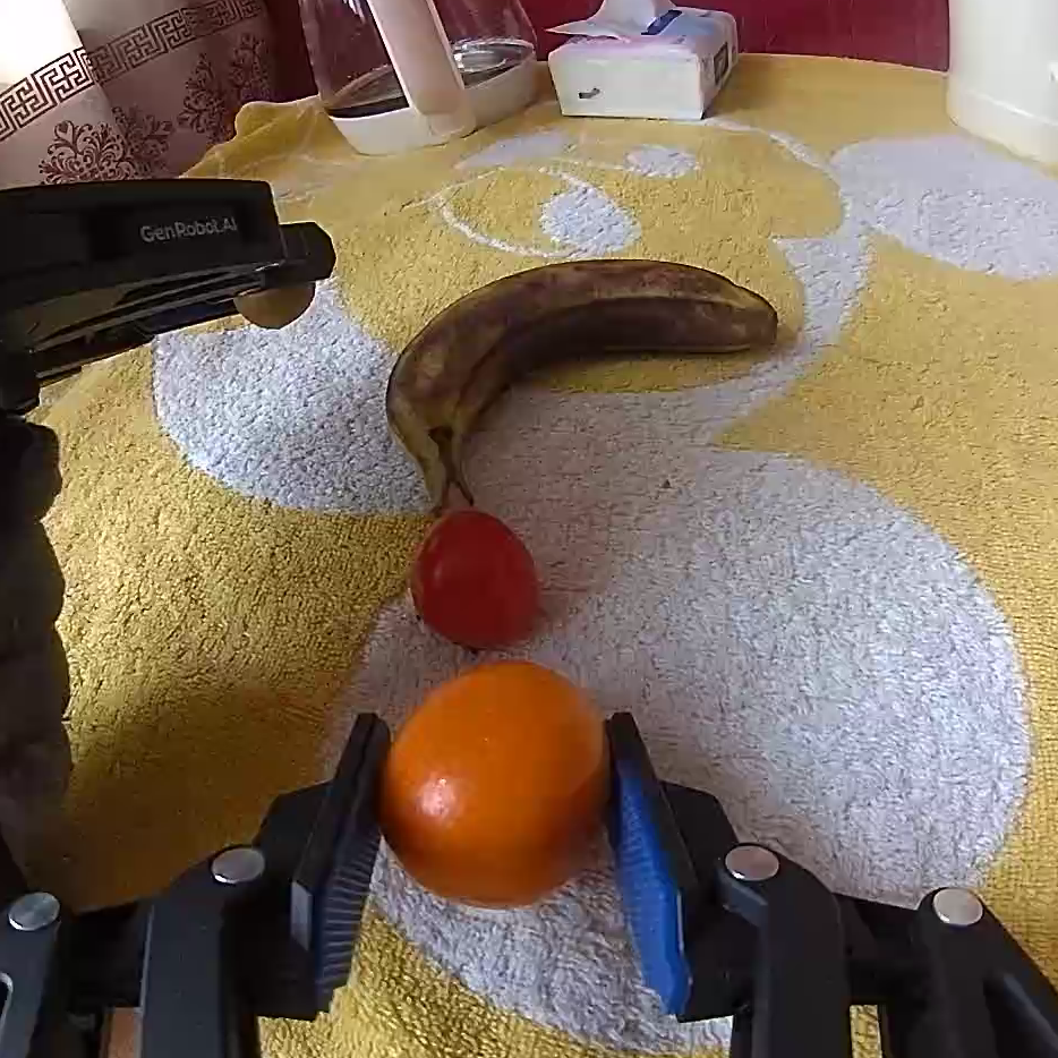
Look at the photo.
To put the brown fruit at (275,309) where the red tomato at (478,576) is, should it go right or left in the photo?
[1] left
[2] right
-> [2] right
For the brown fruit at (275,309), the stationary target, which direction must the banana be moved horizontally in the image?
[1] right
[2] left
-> [2] left
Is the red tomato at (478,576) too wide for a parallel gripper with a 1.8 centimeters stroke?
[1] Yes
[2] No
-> [1] Yes
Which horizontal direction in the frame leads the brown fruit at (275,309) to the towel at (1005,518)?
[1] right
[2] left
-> [1] right
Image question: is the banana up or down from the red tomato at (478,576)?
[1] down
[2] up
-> [2] up
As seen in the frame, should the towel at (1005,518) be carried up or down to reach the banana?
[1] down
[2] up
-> [2] up
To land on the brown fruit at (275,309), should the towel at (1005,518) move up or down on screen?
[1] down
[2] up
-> [2] up
